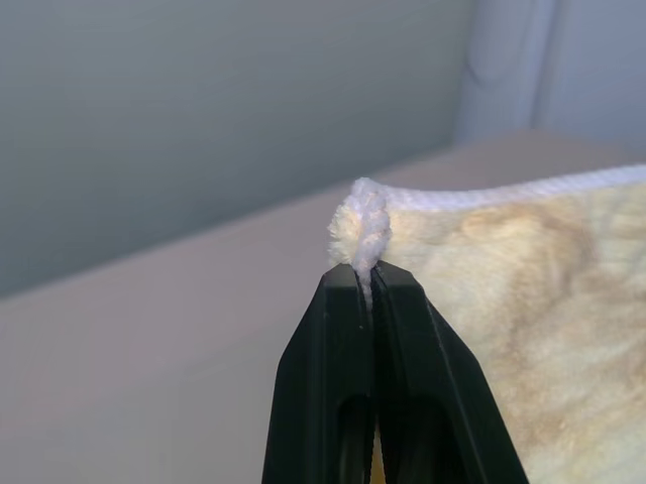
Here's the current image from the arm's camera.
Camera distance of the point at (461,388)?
Roughly 6.1 cm
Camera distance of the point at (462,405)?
Roughly 6.0 cm
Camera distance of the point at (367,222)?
Roughly 10.3 cm
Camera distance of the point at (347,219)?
Roughly 10.5 cm
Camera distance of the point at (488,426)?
Roughly 5.8 cm
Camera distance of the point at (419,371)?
Roughly 6.2 cm
